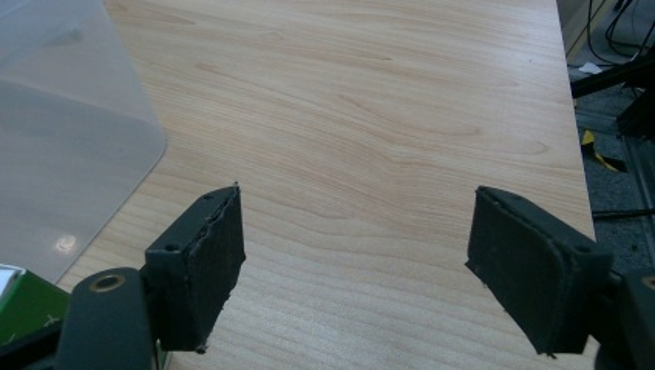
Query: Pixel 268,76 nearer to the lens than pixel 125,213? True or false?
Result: False
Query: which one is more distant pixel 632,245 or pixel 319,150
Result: Pixel 632,245
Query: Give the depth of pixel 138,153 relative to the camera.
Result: 0.185 m
